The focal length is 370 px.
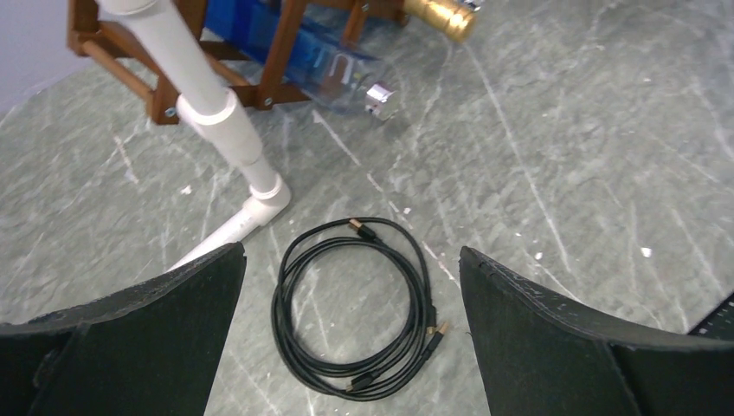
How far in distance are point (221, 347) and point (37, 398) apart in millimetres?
72

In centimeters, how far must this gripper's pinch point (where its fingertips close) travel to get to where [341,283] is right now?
24.5

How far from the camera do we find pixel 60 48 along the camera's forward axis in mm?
494

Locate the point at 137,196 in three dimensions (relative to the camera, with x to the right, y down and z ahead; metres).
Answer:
(-0.272, -0.017, 0.442)

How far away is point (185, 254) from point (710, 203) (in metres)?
0.56

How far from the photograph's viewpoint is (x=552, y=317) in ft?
0.26

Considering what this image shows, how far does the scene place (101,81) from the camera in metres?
0.51

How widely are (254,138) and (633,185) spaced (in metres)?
0.39

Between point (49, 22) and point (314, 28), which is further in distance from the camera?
point (49, 22)

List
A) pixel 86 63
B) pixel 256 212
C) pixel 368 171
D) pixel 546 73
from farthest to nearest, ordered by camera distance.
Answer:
pixel 86 63, pixel 546 73, pixel 368 171, pixel 256 212

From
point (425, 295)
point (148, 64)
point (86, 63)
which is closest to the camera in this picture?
point (148, 64)

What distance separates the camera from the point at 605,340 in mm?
61

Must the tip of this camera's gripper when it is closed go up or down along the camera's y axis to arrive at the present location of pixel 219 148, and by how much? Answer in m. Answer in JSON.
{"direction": "up", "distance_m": 0.065}

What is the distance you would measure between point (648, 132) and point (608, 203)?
106mm

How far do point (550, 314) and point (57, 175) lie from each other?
57.3 centimetres

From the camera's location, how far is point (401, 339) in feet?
1.16

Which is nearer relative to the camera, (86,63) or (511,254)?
(511,254)

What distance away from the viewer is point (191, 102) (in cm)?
24.7

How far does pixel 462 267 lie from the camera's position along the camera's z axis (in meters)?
0.15

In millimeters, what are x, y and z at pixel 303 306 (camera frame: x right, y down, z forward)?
(-64, 98, 381)

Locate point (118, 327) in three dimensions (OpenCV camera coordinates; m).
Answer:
(-0.050, 0.023, 0.074)

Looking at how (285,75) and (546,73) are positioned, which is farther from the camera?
(546,73)

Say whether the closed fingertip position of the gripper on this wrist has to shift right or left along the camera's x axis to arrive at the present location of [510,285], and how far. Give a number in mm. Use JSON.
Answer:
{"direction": "right", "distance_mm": 45}

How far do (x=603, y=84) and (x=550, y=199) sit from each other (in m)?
0.17

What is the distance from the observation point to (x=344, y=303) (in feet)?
1.24

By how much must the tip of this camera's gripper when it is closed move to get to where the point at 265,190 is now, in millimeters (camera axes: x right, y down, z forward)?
(-93, -37, 218)

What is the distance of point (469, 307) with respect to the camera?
0.13m
